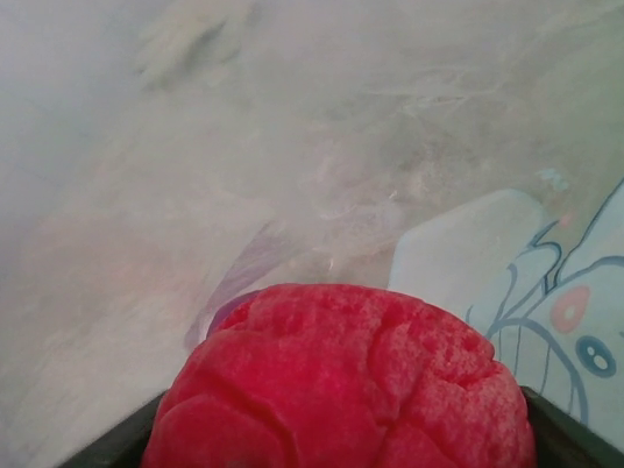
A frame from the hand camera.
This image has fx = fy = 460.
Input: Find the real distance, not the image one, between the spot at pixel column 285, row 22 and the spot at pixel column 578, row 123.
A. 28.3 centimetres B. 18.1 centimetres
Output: A
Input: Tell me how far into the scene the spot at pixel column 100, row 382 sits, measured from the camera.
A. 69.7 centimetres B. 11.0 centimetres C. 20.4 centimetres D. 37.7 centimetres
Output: D
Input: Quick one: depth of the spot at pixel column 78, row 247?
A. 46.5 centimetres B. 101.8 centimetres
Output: A
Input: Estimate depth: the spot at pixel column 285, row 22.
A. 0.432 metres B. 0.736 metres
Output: A
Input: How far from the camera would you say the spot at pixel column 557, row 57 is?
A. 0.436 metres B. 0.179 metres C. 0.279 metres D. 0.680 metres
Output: C
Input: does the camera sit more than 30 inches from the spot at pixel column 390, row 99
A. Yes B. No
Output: B
